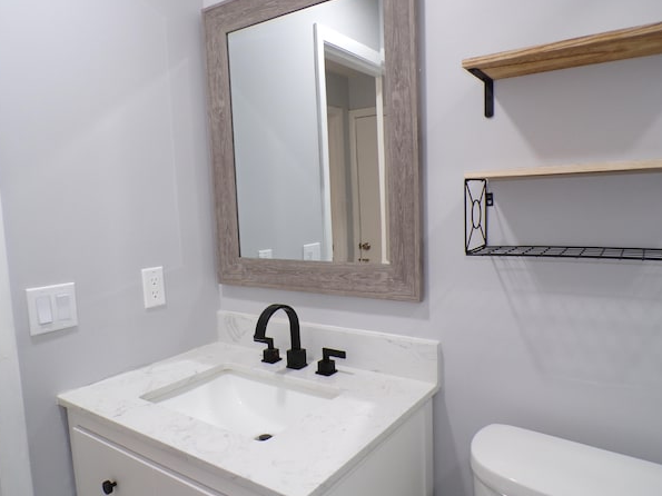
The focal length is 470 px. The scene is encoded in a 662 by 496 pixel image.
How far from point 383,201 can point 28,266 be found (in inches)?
35.8

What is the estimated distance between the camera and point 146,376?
1359 mm

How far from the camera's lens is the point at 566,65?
98 cm

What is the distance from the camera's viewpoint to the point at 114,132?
1331mm

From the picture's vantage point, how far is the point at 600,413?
1.02m

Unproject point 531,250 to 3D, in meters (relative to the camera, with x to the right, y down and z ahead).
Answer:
(0.46, 0.01, 1.07)

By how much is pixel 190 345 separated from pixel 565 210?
1.21 meters

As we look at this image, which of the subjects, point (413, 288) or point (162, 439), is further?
point (413, 288)

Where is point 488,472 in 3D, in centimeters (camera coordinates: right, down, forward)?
(32, 45, 93)

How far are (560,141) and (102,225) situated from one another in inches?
46.9

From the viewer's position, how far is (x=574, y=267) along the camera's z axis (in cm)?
103

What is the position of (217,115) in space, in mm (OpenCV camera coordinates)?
(-377, -443, 1566)

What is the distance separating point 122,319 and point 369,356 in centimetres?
73

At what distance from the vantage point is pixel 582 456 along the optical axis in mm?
936

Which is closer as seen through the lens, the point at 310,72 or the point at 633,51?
the point at 633,51

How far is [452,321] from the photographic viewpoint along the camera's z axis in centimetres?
120

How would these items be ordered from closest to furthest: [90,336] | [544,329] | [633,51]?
[633,51] → [544,329] → [90,336]

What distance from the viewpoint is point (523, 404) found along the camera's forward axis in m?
1.11

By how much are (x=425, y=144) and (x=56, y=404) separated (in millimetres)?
1179

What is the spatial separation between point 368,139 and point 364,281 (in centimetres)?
39

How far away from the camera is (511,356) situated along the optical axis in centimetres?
112

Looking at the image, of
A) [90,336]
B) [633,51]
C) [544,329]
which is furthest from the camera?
[90,336]
